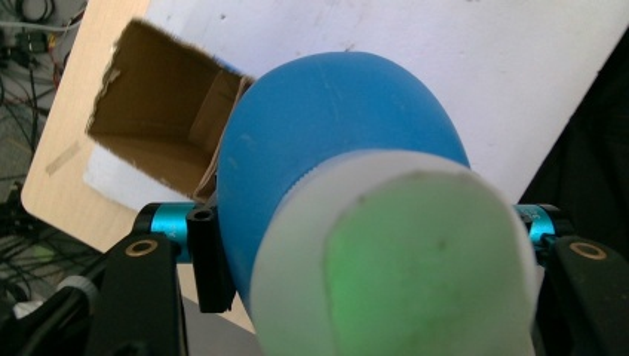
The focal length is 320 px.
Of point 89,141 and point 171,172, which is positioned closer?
point 171,172

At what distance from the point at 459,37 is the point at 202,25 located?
0.30 metres

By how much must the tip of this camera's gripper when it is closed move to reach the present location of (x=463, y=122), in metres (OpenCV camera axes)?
(0.162, -0.072, 0.256)

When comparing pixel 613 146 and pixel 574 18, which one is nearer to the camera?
pixel 574 18

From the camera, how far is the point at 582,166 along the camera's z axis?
386mm

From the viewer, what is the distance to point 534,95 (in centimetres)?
35.9

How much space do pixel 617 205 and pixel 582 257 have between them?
0.42m

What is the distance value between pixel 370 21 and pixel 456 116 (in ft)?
0.48

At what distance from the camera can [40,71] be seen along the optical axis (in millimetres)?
1147

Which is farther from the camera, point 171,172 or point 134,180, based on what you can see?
point 134,180

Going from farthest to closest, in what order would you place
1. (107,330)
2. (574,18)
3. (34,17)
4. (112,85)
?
(34,17)
(574,18)
(112,85)
(107,330)

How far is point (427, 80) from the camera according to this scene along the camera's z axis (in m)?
0.37

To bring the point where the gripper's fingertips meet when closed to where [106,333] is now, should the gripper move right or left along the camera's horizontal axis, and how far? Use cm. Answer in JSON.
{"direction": "left", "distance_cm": 4.3}

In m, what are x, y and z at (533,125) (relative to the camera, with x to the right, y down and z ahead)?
(0.248, -0.060, 0.363)

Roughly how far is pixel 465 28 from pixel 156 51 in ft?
1.05

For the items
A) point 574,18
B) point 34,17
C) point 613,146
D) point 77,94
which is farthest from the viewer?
point 34,17

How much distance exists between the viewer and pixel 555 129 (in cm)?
36.1

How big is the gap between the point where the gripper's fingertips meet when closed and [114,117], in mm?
239

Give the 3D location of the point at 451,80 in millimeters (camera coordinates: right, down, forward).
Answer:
(156, -111, 366)

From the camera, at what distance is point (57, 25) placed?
1.10 m

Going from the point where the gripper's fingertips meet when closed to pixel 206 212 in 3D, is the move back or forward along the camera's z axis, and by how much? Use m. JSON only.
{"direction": "back", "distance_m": 0.026}

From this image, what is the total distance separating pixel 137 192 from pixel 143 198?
0.01 meters

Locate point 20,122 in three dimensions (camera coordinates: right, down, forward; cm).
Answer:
(-109.4, -20.8, 118.7)

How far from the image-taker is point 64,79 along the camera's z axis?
433 mm

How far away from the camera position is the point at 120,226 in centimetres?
43.7

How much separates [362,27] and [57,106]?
42.0cm

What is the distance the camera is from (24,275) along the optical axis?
1.20 metres
